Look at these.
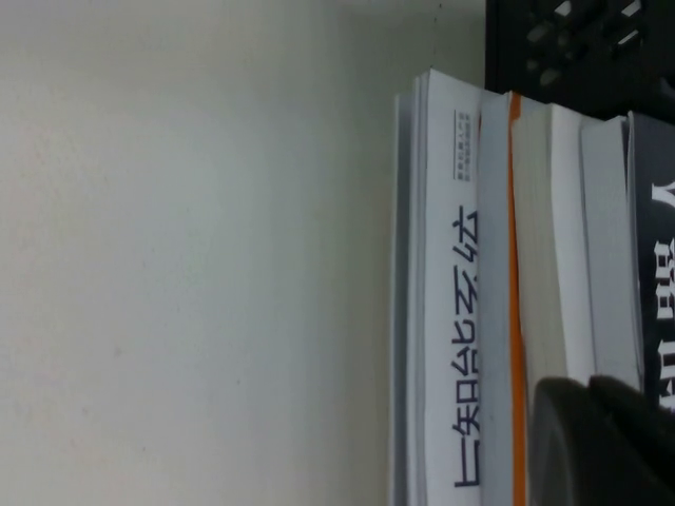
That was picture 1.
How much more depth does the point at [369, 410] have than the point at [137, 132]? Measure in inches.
1.9 inches
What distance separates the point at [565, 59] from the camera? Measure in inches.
12.2 inches
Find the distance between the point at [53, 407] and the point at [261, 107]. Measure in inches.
6.0 inches
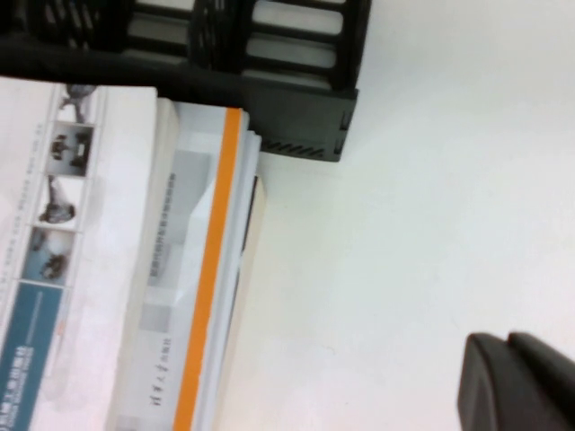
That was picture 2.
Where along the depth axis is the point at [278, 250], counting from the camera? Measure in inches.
13.6 inches
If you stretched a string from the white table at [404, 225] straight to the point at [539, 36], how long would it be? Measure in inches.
6.7 inches
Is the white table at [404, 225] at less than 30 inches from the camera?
Yes
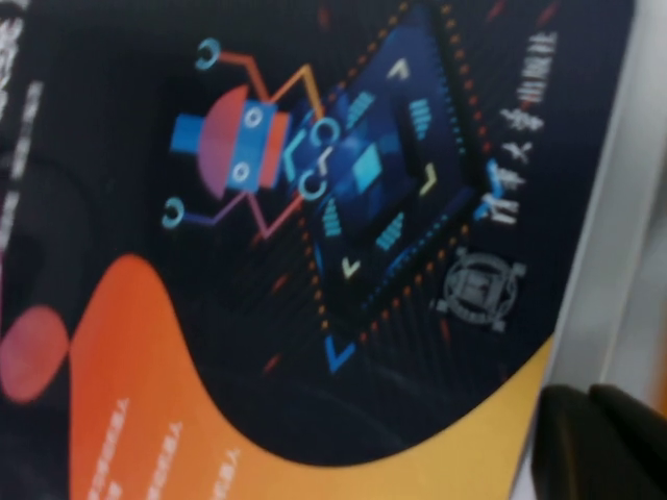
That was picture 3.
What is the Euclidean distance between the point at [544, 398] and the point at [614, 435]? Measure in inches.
0.8 inches
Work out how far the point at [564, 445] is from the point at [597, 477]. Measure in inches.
0.6 inches
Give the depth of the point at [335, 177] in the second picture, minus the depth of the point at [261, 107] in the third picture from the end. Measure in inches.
2.6 inches
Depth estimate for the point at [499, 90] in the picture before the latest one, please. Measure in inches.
14.7 inches
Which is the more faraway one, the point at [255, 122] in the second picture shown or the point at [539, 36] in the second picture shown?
The point at [539, 36] in the second picture shown
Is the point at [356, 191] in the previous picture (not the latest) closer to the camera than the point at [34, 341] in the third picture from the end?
No
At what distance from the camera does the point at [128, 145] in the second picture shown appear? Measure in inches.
10.0 inches
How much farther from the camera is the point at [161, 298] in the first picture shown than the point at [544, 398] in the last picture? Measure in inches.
5.4 inches
